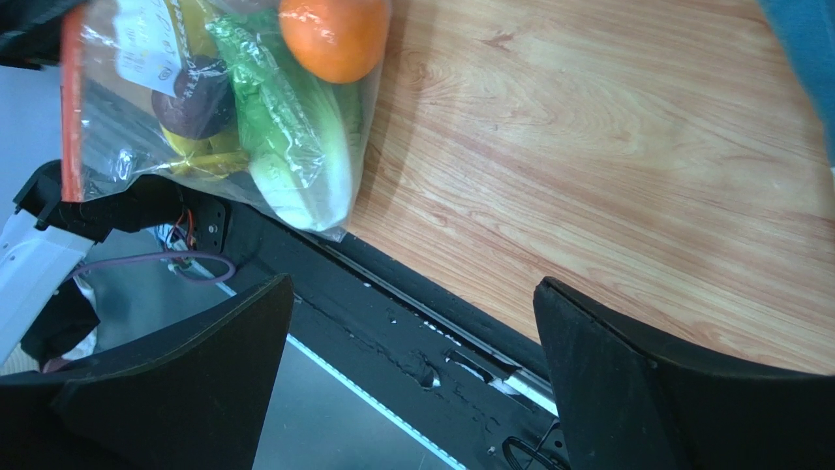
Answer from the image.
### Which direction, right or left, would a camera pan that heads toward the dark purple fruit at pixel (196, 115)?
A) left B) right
A

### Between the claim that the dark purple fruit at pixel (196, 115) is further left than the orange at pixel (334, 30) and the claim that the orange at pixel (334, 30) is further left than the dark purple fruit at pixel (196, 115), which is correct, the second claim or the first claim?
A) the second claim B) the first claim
B

